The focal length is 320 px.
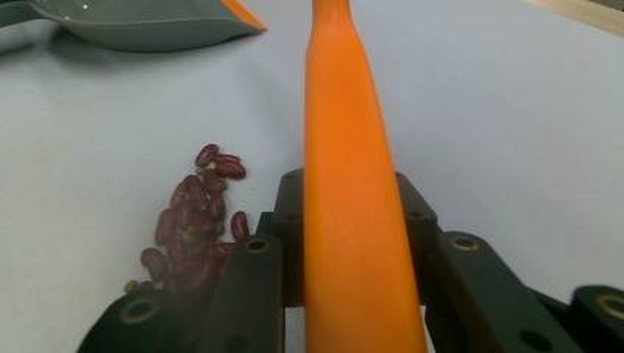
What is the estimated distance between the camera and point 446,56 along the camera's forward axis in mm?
226

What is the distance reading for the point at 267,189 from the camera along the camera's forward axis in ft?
0.517

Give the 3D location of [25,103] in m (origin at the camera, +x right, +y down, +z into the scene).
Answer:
(-0.188, -0.048, 0.209)

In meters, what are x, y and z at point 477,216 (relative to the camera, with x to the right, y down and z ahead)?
(0.076, 0.018, 0.144)

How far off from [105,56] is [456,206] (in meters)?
0.267

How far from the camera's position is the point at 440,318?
69mm

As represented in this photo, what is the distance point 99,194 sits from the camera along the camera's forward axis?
6.28 inches

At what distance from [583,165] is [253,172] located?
0.168 meters

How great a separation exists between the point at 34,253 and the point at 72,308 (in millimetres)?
38

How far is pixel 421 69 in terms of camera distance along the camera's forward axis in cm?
21.7

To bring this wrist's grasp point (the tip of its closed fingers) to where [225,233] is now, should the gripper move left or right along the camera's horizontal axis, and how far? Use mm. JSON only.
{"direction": "left", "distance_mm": 47}

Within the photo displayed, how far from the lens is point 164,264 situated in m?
0.133

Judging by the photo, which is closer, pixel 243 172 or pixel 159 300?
pixel 159 300

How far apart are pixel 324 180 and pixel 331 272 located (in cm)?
2.4

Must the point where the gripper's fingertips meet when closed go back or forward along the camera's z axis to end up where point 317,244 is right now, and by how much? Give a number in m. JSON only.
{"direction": "back", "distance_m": 0.038}

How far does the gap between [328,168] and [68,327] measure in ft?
0.392

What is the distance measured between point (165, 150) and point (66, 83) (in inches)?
4.49

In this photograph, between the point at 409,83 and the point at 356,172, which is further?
the point at 409,83

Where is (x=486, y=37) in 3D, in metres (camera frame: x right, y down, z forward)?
(0.133, -0.106, 0.241)

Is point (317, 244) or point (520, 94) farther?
point (520, 94)

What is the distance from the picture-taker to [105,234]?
14.5 cm

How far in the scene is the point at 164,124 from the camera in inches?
7.54

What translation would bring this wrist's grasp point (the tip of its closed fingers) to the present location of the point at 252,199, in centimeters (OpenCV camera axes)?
(-3.7, 0.3, 4.2)

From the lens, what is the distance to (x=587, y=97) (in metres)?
0.193

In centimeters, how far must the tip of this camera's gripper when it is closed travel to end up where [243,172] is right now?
6.8

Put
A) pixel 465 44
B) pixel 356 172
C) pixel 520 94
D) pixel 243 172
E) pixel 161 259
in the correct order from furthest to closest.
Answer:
pixel 465 44 > pixel 520 94 > pixel 243 172 > pixel 161 259 > pixel 356 172

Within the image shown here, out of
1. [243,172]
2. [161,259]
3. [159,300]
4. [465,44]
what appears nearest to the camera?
[159,300]
